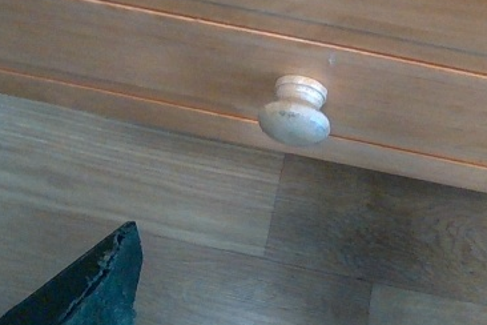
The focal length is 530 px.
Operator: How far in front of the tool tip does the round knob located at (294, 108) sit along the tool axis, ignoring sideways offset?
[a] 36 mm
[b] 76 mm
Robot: [b]
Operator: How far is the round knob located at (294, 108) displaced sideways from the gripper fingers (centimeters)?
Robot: 1.2 cm to the left
